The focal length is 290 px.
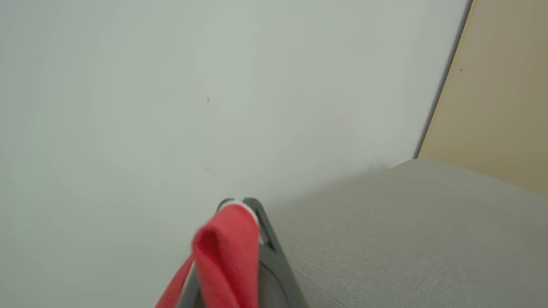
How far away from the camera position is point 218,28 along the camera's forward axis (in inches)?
22.85

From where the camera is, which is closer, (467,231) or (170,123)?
(170,123)

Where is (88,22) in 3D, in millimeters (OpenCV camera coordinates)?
(-272, -194, 408)

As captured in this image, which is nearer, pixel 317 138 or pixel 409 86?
pixel 317 138

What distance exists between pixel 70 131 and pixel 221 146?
0.320 m

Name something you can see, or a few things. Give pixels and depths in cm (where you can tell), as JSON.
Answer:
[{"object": "red cloth", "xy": [227, 261]}, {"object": "beige panel", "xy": [525, 76], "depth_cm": 137.0}]

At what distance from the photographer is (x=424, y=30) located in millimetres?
1310

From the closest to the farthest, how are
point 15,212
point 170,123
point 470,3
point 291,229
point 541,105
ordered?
point 15,212, point 170,123, point 291,229, point 541,105, point 470,3

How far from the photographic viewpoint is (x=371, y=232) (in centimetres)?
67.7

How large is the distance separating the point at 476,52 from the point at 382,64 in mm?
650

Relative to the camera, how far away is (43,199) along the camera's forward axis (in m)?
0.416

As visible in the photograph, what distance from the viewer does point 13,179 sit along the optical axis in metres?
0.379

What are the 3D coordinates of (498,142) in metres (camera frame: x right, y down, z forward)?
(1.022, -0.047, 1.471)

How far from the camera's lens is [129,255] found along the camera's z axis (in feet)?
1.864

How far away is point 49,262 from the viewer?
446 mm

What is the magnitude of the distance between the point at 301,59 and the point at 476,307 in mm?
640

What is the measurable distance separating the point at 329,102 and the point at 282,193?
314 millimetres

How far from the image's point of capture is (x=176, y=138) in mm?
578
